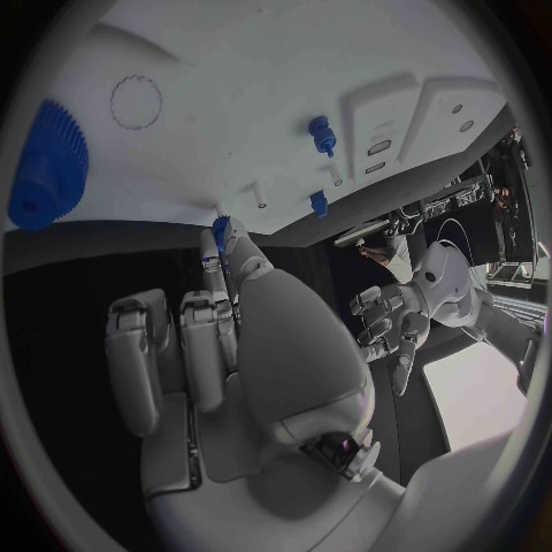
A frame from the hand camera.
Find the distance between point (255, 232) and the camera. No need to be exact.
0.26 meters.
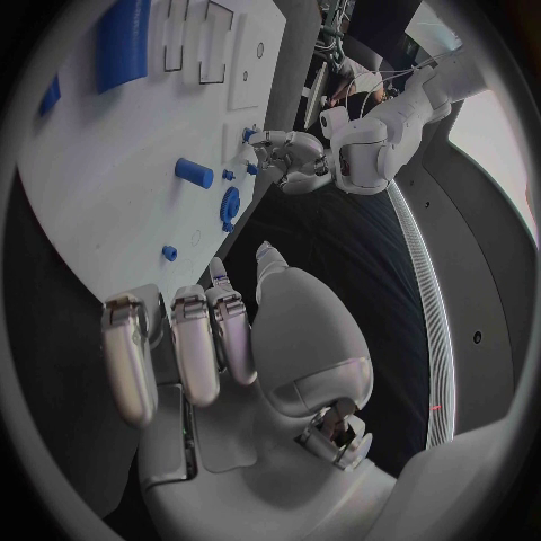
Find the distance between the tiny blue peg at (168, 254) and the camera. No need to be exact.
0.14 meters.
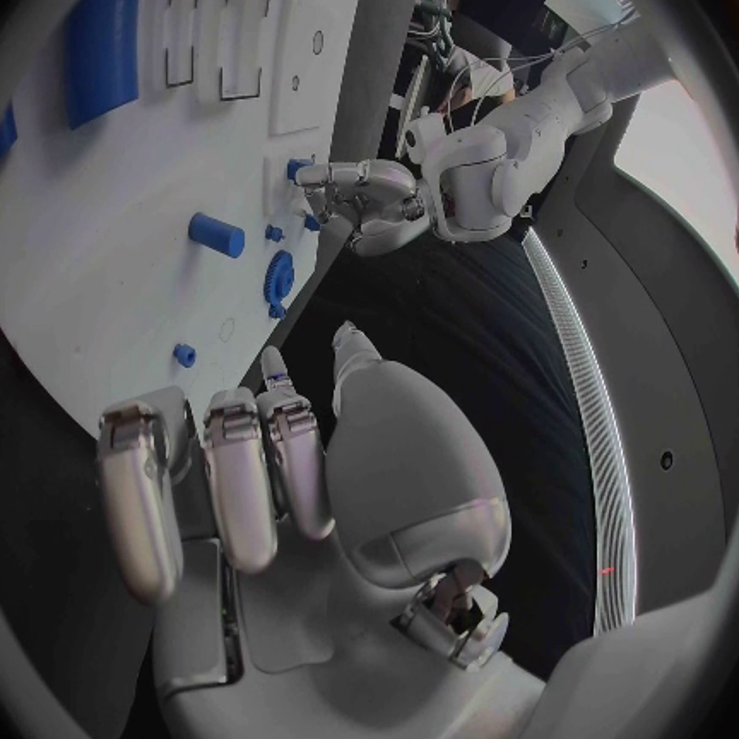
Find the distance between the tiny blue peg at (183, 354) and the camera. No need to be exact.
0.13 meters.
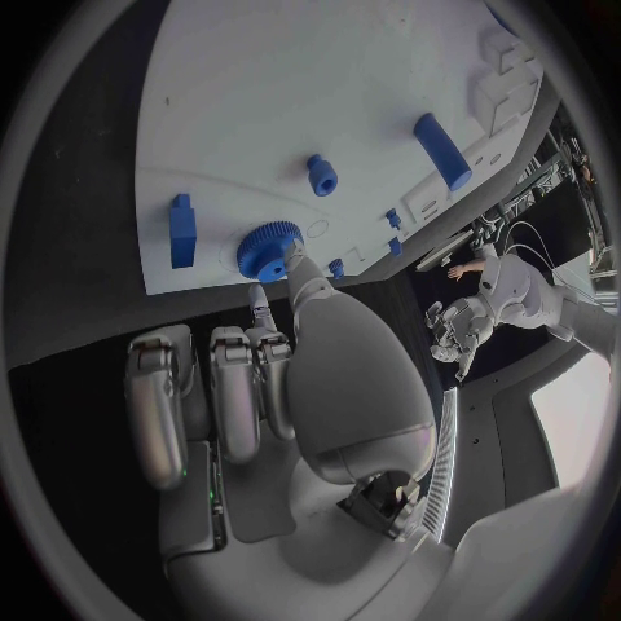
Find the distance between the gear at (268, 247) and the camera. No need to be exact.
0.13 meters.
